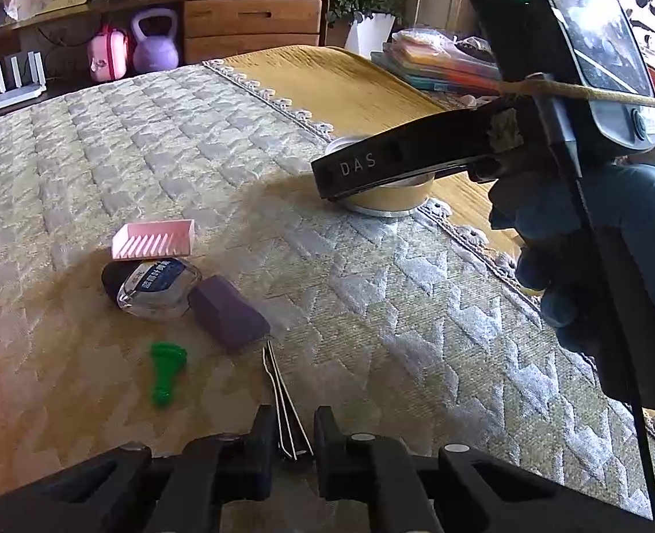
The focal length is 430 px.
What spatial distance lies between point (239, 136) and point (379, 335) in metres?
0.227

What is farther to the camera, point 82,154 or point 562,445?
point 82,154

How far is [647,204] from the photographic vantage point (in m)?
0.114

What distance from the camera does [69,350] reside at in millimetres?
178

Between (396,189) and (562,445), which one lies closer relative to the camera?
(562,445)

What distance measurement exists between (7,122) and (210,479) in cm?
49.4

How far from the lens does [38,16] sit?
1.194m

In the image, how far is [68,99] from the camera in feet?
1.360

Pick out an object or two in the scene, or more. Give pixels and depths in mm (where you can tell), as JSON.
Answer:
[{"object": "quilted cover", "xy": [68, 159], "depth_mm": 311}, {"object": "green clip", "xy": [167, 371], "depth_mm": 170}, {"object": "clear bottle", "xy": [156, 289]}, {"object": "pink ribbed tray", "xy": [152, 239], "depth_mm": 219}, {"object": "purple block", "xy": [227, 314], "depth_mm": 187}]

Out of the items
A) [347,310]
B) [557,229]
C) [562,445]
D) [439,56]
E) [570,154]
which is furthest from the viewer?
[439,56]

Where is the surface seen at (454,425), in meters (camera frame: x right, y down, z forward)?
(0.057, 0.068, 0.173)

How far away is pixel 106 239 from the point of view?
0.784ft

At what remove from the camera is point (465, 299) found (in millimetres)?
234

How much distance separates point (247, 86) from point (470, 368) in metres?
0.391

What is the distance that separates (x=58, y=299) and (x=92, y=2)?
1.716 metres

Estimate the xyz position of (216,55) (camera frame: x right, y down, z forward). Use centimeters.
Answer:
(-39.0, -78.7, 141.7)

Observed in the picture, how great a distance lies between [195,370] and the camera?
179 millimetres

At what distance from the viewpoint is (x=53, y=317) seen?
19.0 cm
